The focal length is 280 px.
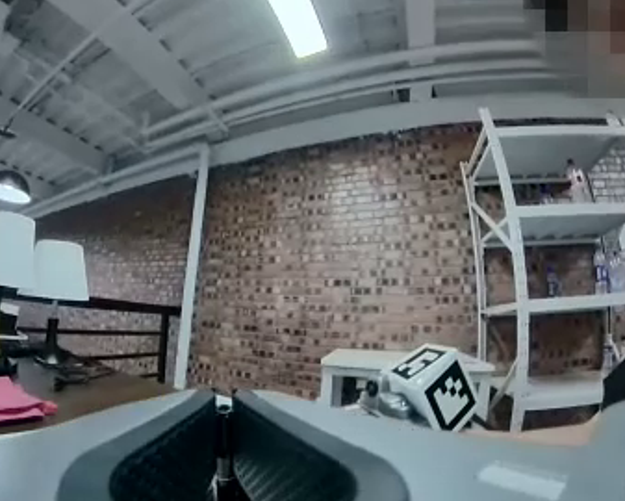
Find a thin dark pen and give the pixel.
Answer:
(221,459)

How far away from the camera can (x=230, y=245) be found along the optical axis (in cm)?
245.4

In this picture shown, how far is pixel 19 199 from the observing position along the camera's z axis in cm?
197.4

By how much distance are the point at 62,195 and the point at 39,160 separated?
0.728 metres

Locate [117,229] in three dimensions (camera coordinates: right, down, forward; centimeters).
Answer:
(-245.6, -28.6, 298.5)

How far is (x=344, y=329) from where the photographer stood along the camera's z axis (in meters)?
2.067

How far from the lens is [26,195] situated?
193.4 centimetres

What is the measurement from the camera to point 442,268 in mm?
2025

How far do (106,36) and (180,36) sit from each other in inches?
24.78

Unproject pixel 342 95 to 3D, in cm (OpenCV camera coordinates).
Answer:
(30.1, -128.4, 224.9)

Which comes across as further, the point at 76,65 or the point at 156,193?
the point at 156,193

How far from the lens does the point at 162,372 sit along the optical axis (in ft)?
6.990

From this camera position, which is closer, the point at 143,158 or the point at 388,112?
the point at 388,112

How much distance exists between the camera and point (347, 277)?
2.155 metres

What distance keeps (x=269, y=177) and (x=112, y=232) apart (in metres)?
2.280

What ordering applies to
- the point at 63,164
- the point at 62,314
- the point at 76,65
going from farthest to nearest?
1. the point at 63,164
2. the point at 62,314
3. the point at 76,65

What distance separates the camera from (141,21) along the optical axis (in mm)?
1582

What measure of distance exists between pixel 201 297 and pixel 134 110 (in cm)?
222.5
